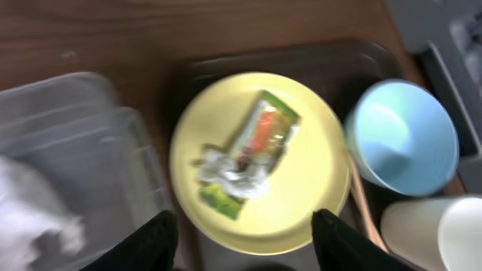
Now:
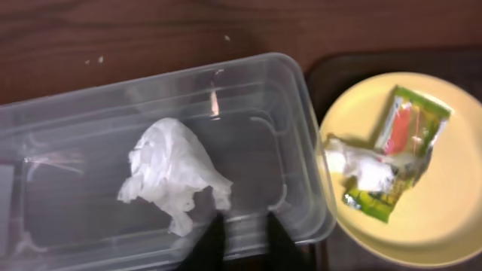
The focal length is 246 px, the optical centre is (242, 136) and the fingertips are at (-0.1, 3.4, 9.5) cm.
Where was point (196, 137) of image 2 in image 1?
[36, 171]
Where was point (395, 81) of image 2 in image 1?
[251, 82]
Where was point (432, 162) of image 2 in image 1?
[285, 159]
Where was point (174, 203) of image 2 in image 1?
[7, 258]
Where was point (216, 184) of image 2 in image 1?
[57, 223]
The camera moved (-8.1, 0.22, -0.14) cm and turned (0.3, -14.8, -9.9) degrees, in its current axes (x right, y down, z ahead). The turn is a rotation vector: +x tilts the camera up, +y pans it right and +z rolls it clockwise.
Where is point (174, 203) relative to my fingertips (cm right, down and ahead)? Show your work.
Same point in image 1: (7, 258)
Lens distortion: small
Without the rotation = (7, 258) rotated by (-0.3, 14.8, 9.9) degrees = (93, 207)
Disparity in x = 93 - 174 = -81 px
Pixels from centre = 93 - 242 = -149 px
Depth = (focal length × move right - pixels from centre × move ahead) / disparity = (246 × (-8.1) - (-149) × (-0.14)) / (-81) = (-1992.6 - 20.86) / (-81) = -2013.46 / (-81) = 24.9 cm
Right of the camera ≈ -7.0 cm
Down from the camera ≈ 6.9 cm
From the fingertips = (right, down, depth) - fingertips = (-7.0, 6.9, 24.9) - (-0.1, 3.4, 9.5) = (-6.9, 3.5, 15.4) cm
Would closing now pinch that exact spot? no
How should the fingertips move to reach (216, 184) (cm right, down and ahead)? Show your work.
Same point in image 1: (57, 223)
Lens distortion: small
Without the rotation = (57, 223) rotated by (-0.3, 14.8, 9.9) degrees = (132, 188)
Disparity in x = 132 - 216 = -84 px
Pixels from centre = 132 - 242 = -110 px
Depth = (focal length × move right - pixels from centre × move ahead) / disparity = (246 × (-8.1) - (-110) × (-0.14)) / (-84) = (-1992.6 - 15.4) / (-84) = -2008 / (-84) = 23.9 cm
Right of the camera = (x - centre x) × depth / focal length = (216 - 242) × 23.9 / 246 = -2.5 cm
Down from the camera = (y - centre y) × depth / focal length = (184 - 136) × 23.9 / 246 = 4.7 cm
From the fingertips = (right, down, depth) - fingertips = (-2.5, 4.7, 23.9) - (-0.1, 3.4, 9.5) = (-2.4, 1.3, 14.4) cm
Would closing now pinch that exact spot? no
